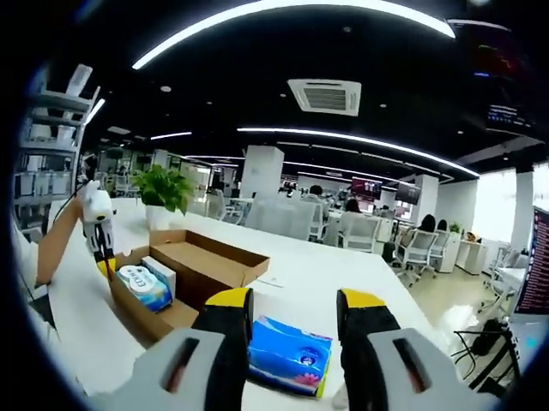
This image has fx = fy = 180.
The scene depth at the spot at column 337, row 108 is 2.37 meters.
The distance from the camera to the spot at column 315, row 90 is 2.02 meters.
The depth of the spot at column 250, row 138 is 4.44 meters.
